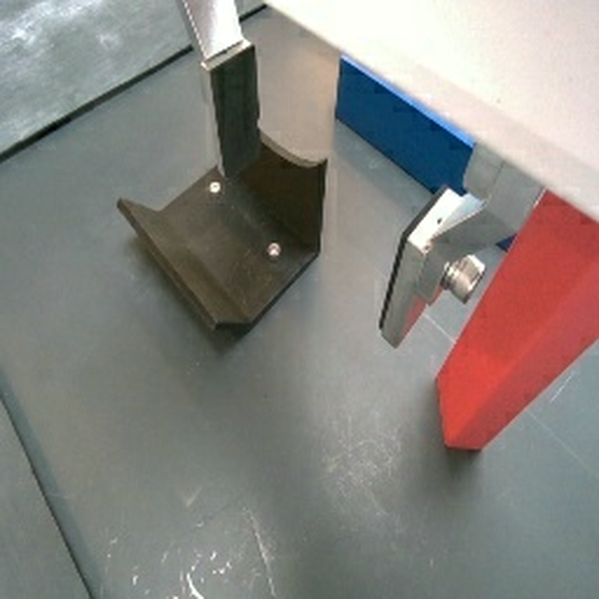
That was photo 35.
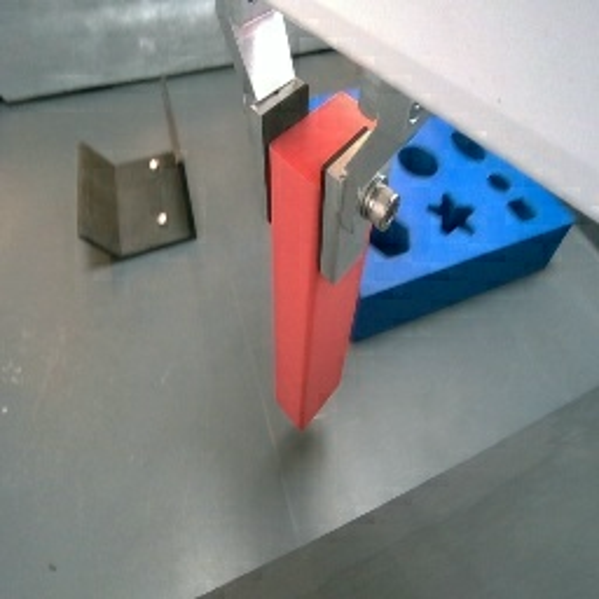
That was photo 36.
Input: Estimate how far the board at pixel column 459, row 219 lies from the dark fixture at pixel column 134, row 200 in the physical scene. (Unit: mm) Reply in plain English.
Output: That's roughly 346 millimeters.
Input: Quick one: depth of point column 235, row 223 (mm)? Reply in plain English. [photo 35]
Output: Its depth is about 308 millimeters.
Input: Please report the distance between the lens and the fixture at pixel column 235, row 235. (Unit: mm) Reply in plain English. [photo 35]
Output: I'd estimate 303 millimeters.
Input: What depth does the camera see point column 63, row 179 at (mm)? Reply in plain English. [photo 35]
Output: 341 millimeters, roughly.
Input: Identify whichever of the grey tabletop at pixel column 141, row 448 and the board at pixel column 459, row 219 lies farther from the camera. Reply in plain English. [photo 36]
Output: The board, I'd say.
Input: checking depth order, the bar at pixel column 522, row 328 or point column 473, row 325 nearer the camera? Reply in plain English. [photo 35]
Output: It looks like the bar at pixel column 522, row 328 is nearer.
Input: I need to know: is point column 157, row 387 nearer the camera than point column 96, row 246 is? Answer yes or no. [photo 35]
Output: yes
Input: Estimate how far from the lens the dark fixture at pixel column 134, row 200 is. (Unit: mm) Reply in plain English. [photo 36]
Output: Maybe 406 millimeters.
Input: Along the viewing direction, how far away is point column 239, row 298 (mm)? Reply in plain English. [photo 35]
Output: The camera is 277 millimeters from point column 239, row 298.
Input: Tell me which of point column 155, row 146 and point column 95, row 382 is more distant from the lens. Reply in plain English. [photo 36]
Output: Point column 155, row 146.
